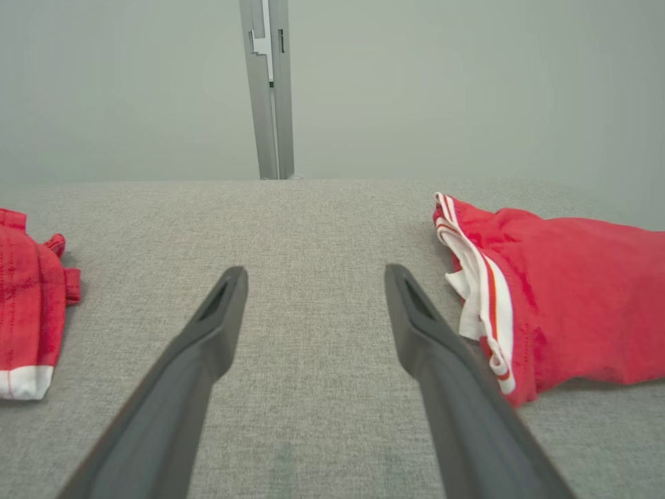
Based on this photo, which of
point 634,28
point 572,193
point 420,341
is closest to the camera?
point 420,341

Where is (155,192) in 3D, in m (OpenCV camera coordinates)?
(-0.200, -0.065, 0.369)

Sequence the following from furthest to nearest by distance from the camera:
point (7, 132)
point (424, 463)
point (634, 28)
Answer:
point (7, 132), point (634, 28), point (424, 463)

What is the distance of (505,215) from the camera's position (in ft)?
0.902

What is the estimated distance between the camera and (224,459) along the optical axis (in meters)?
0.151

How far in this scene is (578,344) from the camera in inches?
7.13

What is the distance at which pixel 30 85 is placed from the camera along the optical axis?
579 millimetres

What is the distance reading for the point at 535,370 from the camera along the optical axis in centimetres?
17.4

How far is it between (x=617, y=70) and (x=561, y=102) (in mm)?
97

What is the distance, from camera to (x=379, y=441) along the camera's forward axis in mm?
163

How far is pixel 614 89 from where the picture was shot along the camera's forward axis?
0.628 metres

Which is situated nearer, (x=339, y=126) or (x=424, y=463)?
(x=424, y=463)

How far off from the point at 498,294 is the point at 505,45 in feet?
1.879

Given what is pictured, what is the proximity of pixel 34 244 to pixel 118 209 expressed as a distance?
0.139 metres

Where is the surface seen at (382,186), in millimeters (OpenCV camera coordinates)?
(56, -73, 400)

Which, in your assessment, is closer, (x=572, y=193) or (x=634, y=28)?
(x=572, y=193)

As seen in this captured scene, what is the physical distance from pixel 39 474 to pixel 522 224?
0.327m

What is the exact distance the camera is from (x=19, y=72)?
1.851 feet

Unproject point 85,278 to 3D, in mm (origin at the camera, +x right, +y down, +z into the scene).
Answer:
(-183, 22, 236)

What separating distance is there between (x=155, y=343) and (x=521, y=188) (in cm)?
41.3

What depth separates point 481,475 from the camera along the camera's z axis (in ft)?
0.184

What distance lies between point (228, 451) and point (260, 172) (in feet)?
2.025
